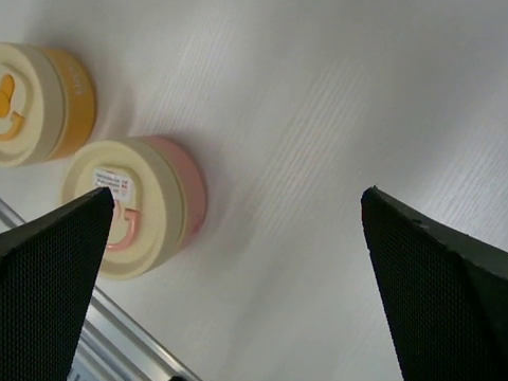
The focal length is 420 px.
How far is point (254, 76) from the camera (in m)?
0.346
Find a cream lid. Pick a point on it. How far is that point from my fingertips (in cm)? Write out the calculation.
Where the fingertips would meet: at (234, 194), depth ≈ 14.9 cm
Cream lid: at (142, 182), depth ≈ 32.9 cm
Forward = object depth − fingertip depth = 32.9 − 14.9 = 18.0 cm
Right of the fingertips ≈ -7.7 cm
Down from the fingertips ≈ 1.5 cm
Total distance = √(forward² + right² + down²) = √(18.0² + (-7.7)² + 1.5²) = 19.6 cm
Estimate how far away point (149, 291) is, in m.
0.410
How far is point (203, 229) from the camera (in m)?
0.379
